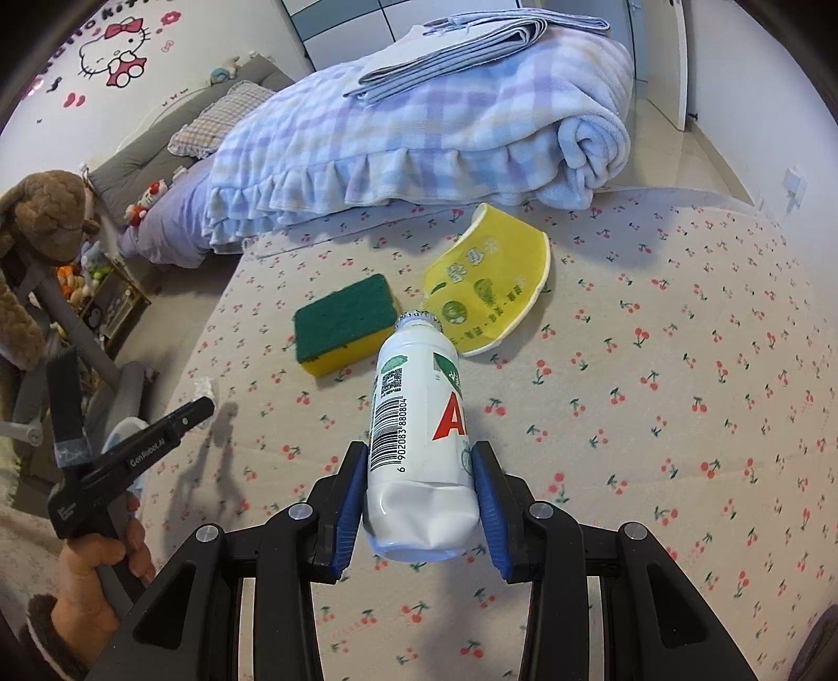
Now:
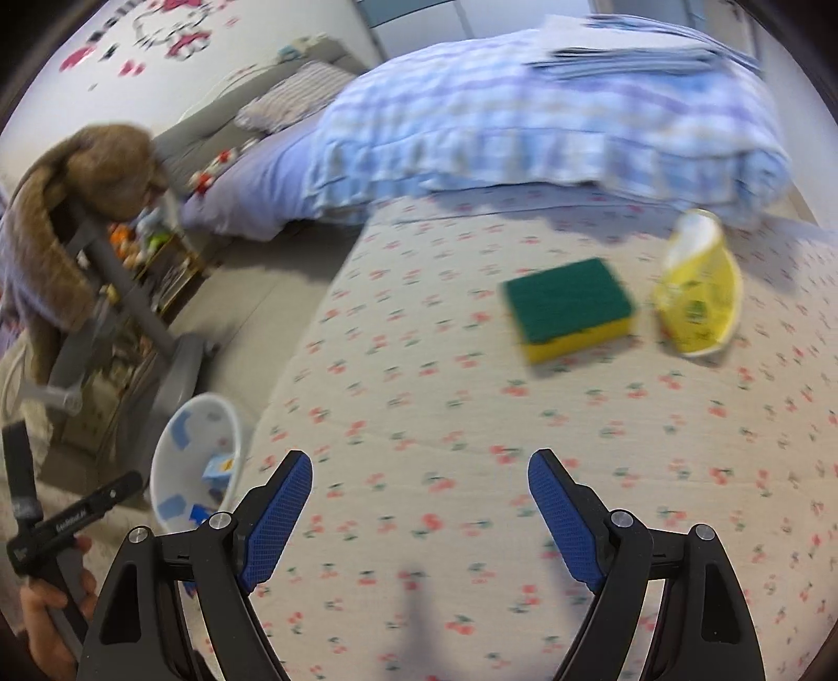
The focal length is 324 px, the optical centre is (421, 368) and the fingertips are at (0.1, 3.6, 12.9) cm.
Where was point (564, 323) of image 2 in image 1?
[329, 341]
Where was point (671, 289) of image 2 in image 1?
[423, 295]
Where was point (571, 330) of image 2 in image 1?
[334, 346]
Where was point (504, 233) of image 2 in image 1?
[330, 259]
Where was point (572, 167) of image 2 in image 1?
[373, 189]
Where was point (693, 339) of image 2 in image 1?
[463, 339]
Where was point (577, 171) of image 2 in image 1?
[376, 192]
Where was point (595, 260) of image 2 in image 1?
[375, 277]
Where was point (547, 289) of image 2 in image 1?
[324, 312]
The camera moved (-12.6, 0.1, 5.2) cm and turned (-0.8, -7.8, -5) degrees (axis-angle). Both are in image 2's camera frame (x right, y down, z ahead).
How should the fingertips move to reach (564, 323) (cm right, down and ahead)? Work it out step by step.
In image 1: (329, 341)
Lens distortion: too large to triangulate
Estimated depth ≈ 19.1 cm
Right of the camera ≈ 9.1 cm
Down from the camera ≈ -2.9 cm
From the fingertips = (right, down, depth) − fingertips = (9.1, -2.9, 19.1) − (0.1, 3.6, 12.9) = (9.0, -6.5, 6.2) cm
Would the fingertips close on that exact spot? no
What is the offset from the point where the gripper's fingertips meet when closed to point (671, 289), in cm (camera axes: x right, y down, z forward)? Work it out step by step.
In image 1: (423, 295)
Lens distortion: too large to triangulate
Estimated depth ≈ 15.8 cm
Right of the camera ≈ 16.1 cm
Down from the camera ≈ -5.1 cm
From the fingertips = (right, down, depth) − fingertips = (16.1, -5.1, 15.8) − (0.1, 3.6, 12.9) = (16.0, -8.7, 2.9) cm
Would the fingertips close on that exact spot? no
